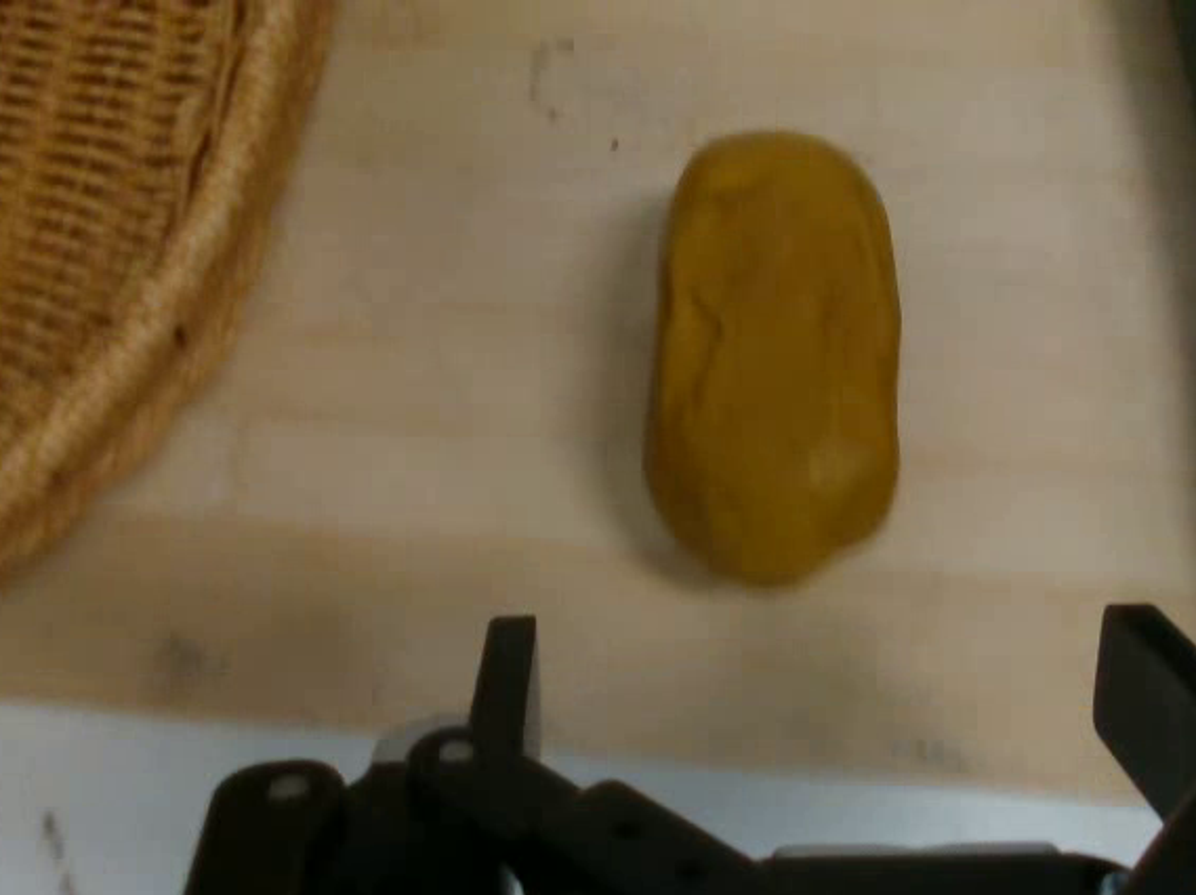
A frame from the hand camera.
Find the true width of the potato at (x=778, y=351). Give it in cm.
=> Close to 4.6cm.
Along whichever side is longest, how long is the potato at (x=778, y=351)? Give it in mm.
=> It measures roughly 89mm.
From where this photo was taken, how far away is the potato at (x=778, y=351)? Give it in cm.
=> The camera is 23.6cm from the potato at (x=778, y=351).
